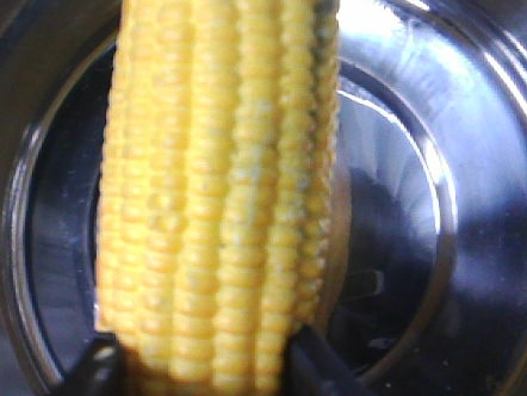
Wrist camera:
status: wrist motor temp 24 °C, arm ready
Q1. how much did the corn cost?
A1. Can't tell from the photo

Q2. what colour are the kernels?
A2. Yellow

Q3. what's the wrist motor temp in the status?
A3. 24 °C

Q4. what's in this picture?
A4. A yellow ear of corn with what look like dark gripper fingertips at its lower end, over a shiny round metal surface.

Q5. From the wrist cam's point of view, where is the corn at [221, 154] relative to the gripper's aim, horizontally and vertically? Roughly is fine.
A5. 0 centimeters right and 5 centimeters up

